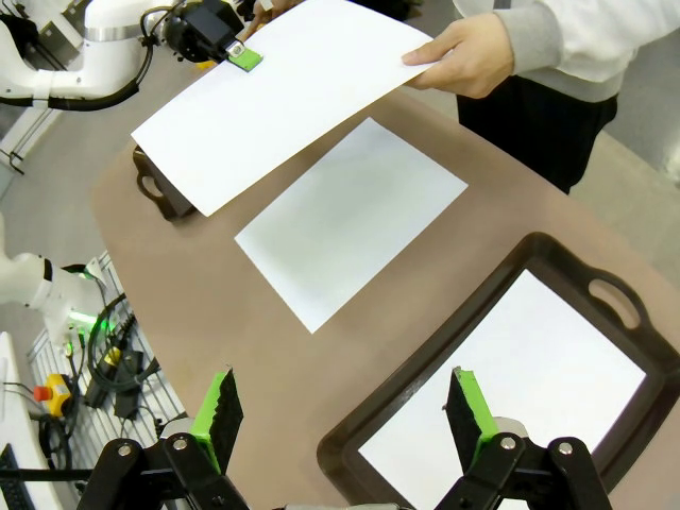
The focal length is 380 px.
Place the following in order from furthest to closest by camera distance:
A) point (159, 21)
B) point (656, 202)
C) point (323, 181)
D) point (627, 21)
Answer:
point (656, 202) > point (323, 181) > point (159, 21) > point (627, 21)

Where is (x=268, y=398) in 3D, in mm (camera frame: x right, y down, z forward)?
(-97, 173, 474)

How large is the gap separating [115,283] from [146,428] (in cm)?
35.9

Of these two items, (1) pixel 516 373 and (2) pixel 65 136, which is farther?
(2) pixel 65 136

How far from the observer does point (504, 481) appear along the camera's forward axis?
0.242ft

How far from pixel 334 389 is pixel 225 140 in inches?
12.34

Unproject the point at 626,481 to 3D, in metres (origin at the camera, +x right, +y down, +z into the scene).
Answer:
(0.337, 0.256, 0.309)

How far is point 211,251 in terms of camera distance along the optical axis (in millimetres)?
589

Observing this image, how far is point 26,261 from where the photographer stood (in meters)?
0.607

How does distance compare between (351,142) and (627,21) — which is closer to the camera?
(627,21)

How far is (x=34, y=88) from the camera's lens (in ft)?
1.256

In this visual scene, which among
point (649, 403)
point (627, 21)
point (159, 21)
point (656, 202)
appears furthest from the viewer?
point (656, 202)

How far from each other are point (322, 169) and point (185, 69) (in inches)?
97.52

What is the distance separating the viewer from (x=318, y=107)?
0.348m

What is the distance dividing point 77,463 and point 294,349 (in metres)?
0.702

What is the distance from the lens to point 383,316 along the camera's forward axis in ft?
1.561

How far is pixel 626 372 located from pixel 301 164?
1.836 feet

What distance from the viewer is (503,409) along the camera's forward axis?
0.387m

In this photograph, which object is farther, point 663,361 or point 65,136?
point 65,136

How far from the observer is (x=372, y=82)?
34.7 centimetres

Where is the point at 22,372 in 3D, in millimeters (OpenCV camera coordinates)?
(-958, 317, 823)

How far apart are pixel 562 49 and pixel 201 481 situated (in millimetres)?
460

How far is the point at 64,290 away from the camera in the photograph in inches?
27.01
